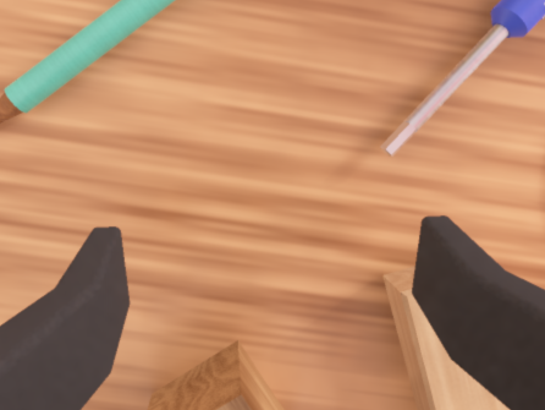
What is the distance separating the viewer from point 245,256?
0.15 meters

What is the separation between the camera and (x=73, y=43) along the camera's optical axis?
0.425 feet

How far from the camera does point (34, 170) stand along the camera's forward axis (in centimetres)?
14.2

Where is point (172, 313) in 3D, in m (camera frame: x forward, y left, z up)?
(0.152, 0.030, -0.033)

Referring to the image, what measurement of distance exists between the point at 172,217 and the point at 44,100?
4.9 centimetres

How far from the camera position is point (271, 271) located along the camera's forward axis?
153 millimetres

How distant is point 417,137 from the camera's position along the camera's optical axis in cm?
15.1

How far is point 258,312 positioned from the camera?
6.08 inches

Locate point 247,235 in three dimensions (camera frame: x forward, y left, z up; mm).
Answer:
(150, 8, -9)

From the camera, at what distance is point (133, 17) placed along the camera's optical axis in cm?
13.0

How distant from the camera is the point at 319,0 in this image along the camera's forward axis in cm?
14.2

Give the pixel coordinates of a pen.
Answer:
[146, 1]
